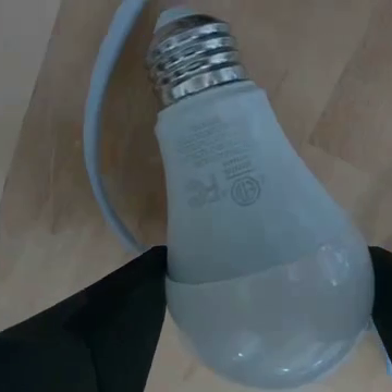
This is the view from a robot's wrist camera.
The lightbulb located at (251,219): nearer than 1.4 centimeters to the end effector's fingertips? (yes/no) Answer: No
